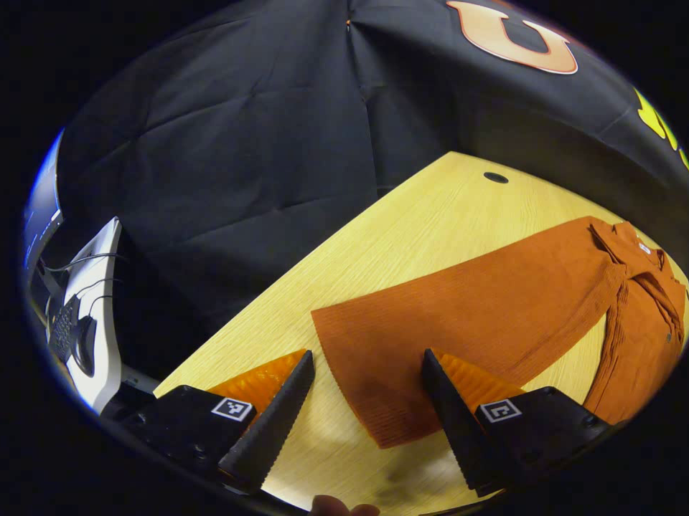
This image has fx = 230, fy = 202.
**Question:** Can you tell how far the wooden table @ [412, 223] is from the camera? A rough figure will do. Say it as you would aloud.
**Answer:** ten inches

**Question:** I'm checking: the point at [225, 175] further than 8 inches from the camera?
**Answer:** yep

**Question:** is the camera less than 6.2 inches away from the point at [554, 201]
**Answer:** nope

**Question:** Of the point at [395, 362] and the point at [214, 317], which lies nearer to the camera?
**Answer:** the point at [395, 362]

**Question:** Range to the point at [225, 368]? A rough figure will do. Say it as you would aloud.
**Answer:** five inches

